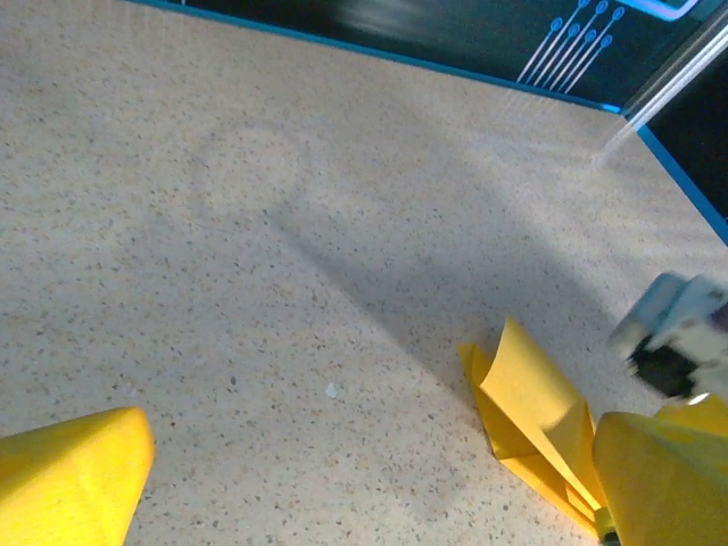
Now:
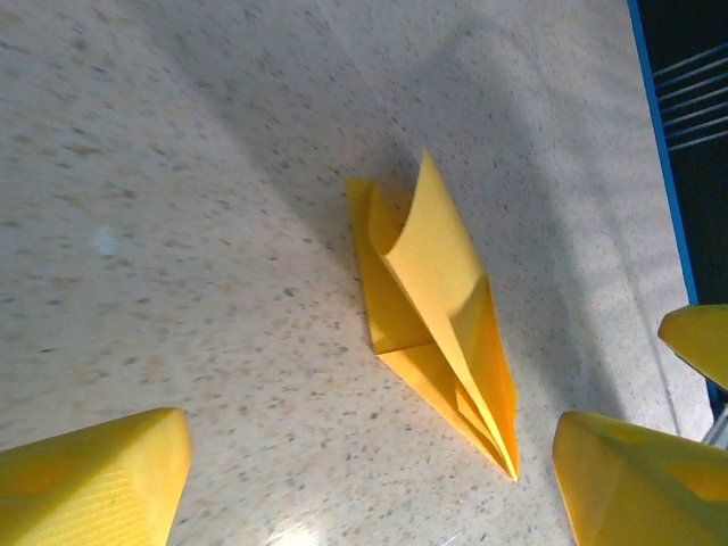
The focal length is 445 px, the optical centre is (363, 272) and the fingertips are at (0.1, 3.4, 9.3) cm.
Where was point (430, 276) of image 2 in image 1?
[521, 396]
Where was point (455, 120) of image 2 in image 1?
[528, 294]
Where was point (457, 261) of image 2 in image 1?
[549, 389]
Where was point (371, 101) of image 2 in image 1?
[465, 295]
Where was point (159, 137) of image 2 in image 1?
[351, 335]
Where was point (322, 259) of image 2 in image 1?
[449, 396]
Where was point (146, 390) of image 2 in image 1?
[357, 473]
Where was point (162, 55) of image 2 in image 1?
[348, 294]
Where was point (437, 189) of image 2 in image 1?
[521, 340]
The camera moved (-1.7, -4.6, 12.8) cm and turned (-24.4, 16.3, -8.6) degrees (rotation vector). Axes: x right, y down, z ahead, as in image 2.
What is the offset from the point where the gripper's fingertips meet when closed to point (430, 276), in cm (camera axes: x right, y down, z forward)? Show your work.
Match in image 1: (521, 396)
Lens distortion: small
With the camera's turn undone = (521, 396) rotated by (24.4, -16.3, 8.6) degrees = (380, 212)
Disparity in y = 212 - 276 = -64 px
Pixels from centre = 212 - 272 = -60 px
Depth = (focal length × move down - pixels from centre × move ahead) / disparity = (445 × (-4.6) - (-60) × 12.8) / (-64) = (-2047 - (-768)) / (-64) = -1279 / (-64) = 20.0 cm
Right of the camera = (x - centre x) × depth / focal length = (430 - 363) × 20.0 / 445 = 3.0 cm
Down from the camera = (y - centre y) × depth / focal length = (276 - 272) × 20.0 / 445 = 0.2 cm
From the fingertips = (right, down, depth) - fingertips = (3.0, 0.2, 20.0) - (0.1, 3.4, 9.3) = (2.9, -3.2, 10.7) cm
Would closing now pinch that exact spot? no
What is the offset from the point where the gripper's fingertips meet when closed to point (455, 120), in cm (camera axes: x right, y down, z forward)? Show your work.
Match in image 1: (528, 294)
Lens distortion: small
With the camera's turn undone = (528, 294) rotated by (24.4, -16.3, 8.6) degrees = (408, 116)
Disparity in x = 408 - 455 = -47 px
Pixels from centre = 408 - 363 = 45 px
Depth = (focal length × move right - pixels from centre × move ahead) / disparity = (445 × (-1.7) - 45 × 12.8) / (-47) = (-756.5 - 576) / (-47) = -1332.5 / (-47) = 28.4 cm
Right of the camera = (x - centre x) × depth / focal length = (455 - 363) × 28.4 / 445 = 5.9 cm
Down from the camera = (y - centre y) × depth / focal length = (120 - 272) × 28.4 / 445 = -9.7 cm
From the fingertips = (right, down, depth) - fingertips = (5.9, -9.7, 28.4) - (0.1, 3.4, 9.3) = (5.8, -13.1, 19.1) cm
Would closing now pinch that exact spot? no
